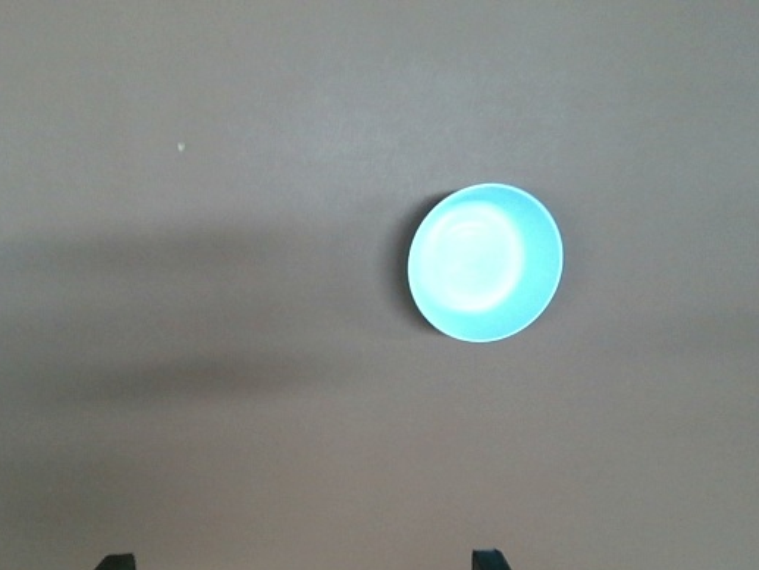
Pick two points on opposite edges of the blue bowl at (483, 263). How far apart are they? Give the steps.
Actual size ≈ 12.2 cm
Edge pixels: (421, 314), (548, 212)
Apparent size = √((548 − 421)² + (314 − 212)²) = 163 px
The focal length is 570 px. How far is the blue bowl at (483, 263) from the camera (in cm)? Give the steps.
Distance = focal length × actual size ÷ apparent size = 570 × 12.2 ÷ 163 = 42.7 cm
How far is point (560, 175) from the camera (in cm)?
44.9
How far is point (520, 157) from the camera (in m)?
0.443
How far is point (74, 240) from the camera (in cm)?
43.8
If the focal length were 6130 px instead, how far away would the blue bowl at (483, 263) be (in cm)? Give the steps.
Distance = focal length × actual size ÷ apparent size = 6130 × 12.2 ÷ 163 = 458.8 cm
